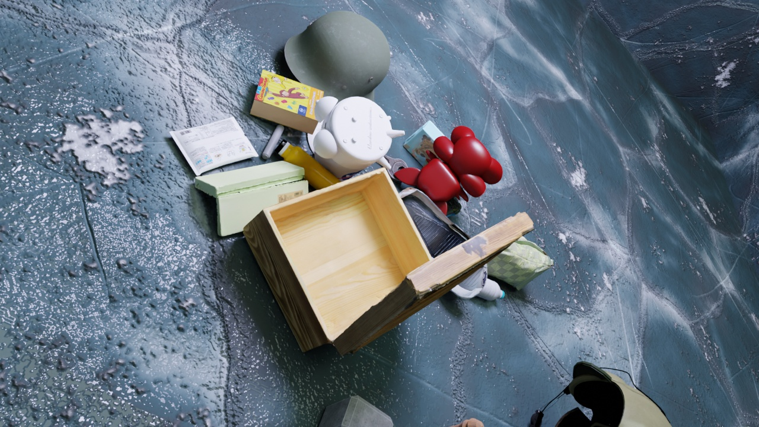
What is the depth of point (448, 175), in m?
1.134
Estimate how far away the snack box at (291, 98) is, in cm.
106.5
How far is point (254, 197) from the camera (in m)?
0.901
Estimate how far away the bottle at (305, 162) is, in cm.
103.7
